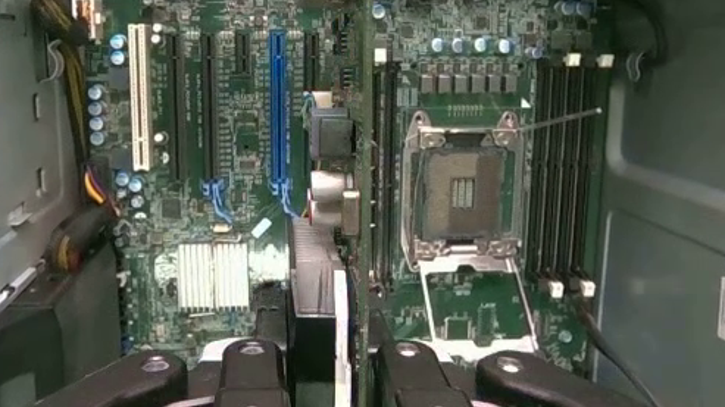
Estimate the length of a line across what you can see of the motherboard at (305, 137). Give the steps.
Real span ≈ 31.7 cm
Endpoints: (90, 134), (601, 143)
Apparent span = √((601 - 90)² + (143 - 134)²) = 511 px
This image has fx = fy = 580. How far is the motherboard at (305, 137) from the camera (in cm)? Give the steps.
Depth = focal length × real span / apparent span = 580 × 31.7 / 511 = 36.0 cm
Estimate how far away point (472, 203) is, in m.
0.366
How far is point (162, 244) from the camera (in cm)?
36.2
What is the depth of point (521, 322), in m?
0.380
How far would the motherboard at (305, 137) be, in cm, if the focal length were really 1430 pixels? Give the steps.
Depth = focal length × real span / apparent span = 1430 × 31.7 / 511 = 88.7 cm
